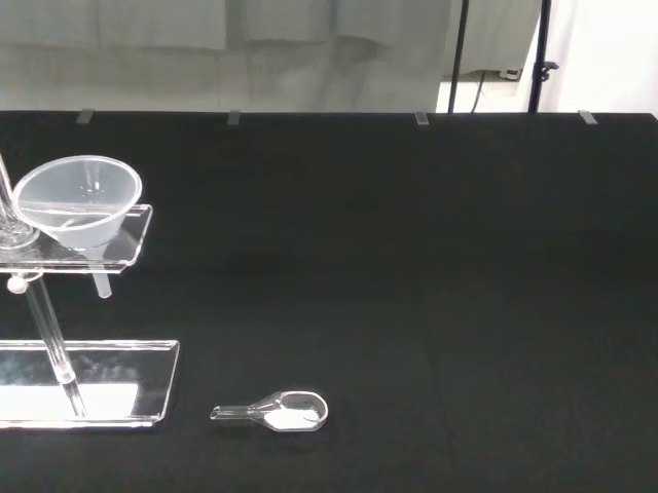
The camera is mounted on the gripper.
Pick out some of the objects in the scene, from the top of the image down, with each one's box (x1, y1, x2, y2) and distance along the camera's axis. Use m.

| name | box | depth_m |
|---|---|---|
| black tripod stand | [448, 0, 552, 114] | 1.285 |
| clear plastic funnel | [12, 156, 142, 297] | 0.512 |
| clear acrylic stand | [0, 157, 179, 429] | 0.607 |
| clear glass tube | [26, 277, 86, 417] | 0.537 |

